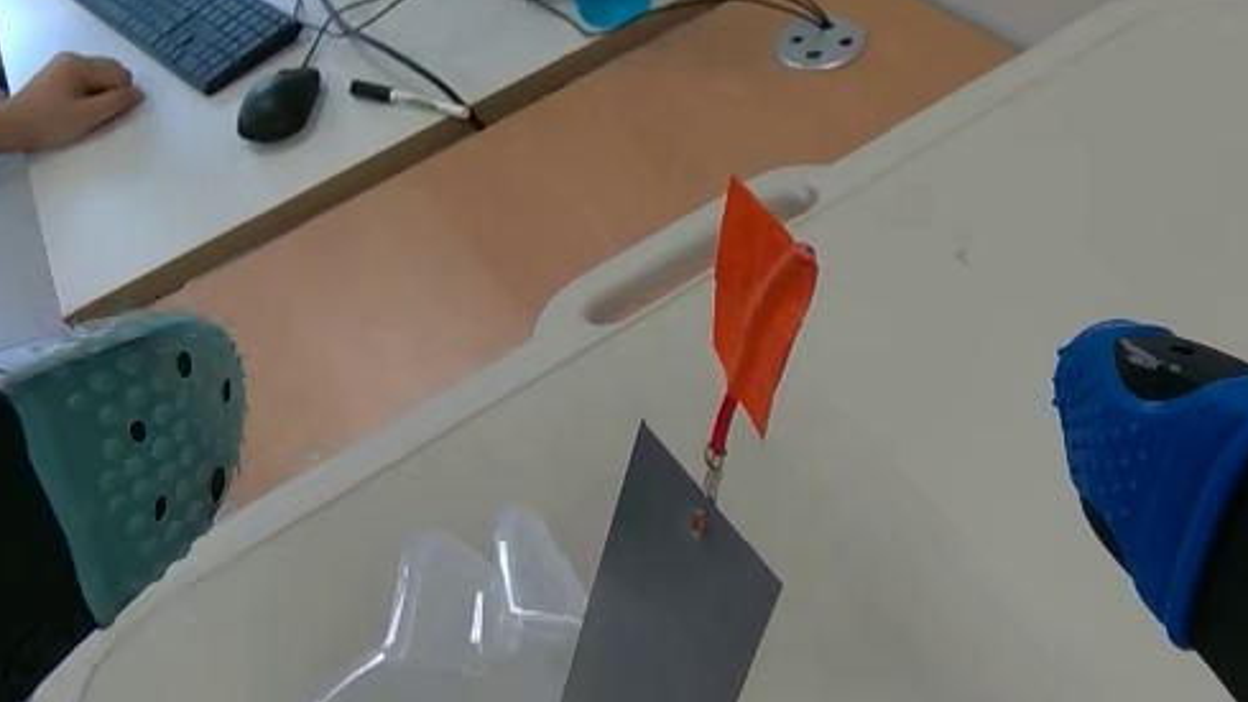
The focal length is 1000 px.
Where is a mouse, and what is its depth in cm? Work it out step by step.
Pixel: (276, 108)
Edges: (243, 104), (315, 104)
Apparent span = 315 - 243 = 72 px
Physical span ≈ 5.9 cm
Depth = focal length * physical span / apparent span = 1000 * 5.9 / 72 = 81.9 cm
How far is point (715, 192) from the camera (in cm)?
73.0
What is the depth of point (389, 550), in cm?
31.6
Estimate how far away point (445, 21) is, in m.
0.94
